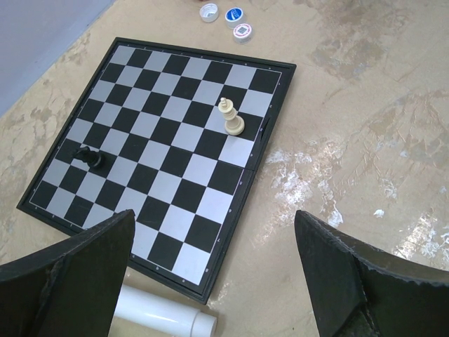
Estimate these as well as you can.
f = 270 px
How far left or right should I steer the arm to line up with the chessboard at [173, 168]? left: 2.4 inches
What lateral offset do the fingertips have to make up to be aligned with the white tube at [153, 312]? left: 2.9 inches
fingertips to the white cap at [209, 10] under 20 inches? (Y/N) Y
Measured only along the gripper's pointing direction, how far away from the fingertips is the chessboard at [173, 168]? around 6.2 inches
